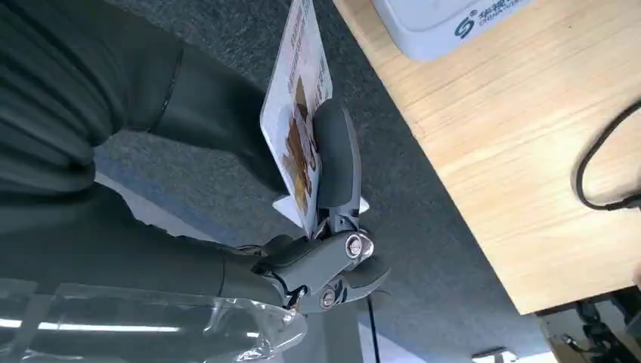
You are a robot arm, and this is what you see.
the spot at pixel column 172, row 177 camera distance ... 48.4 inches
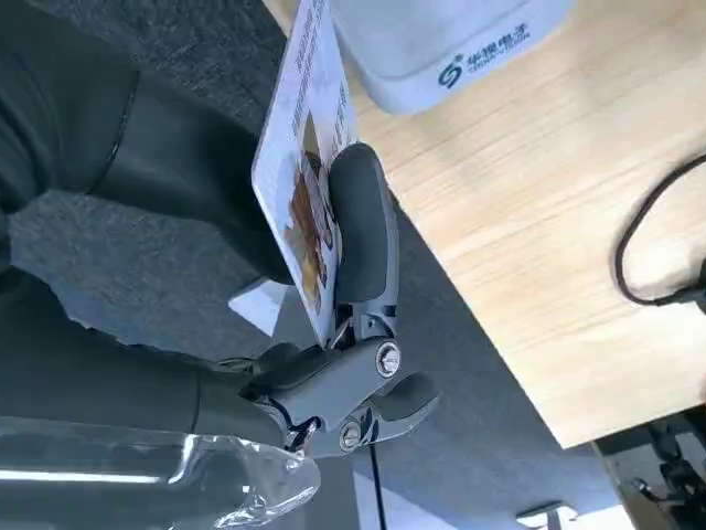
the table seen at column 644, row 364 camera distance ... 16.3 inches
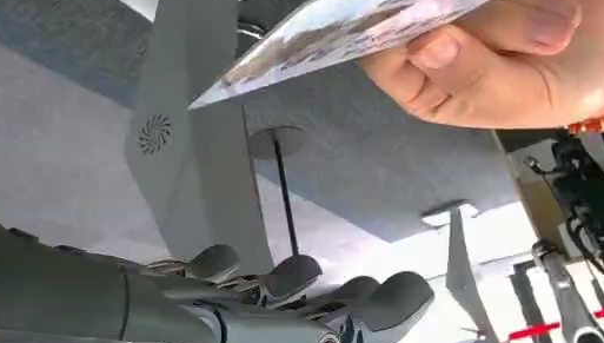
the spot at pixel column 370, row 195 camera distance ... 118.1 inches
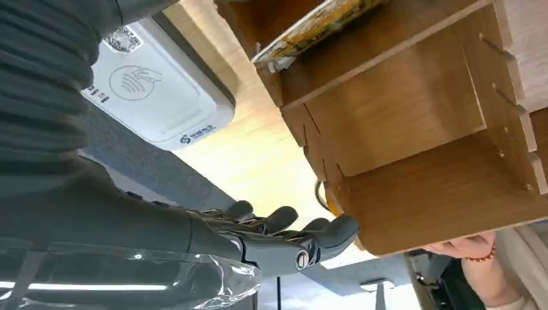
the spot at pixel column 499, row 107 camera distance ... 5.5 inches
